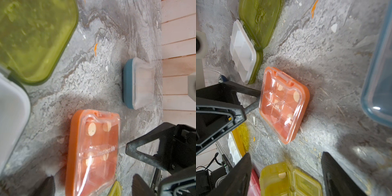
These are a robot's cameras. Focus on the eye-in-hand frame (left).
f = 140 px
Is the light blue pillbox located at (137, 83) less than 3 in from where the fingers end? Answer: no
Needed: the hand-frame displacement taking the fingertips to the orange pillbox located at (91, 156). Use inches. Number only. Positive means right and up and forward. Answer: +0.0, +0.2, +0.6
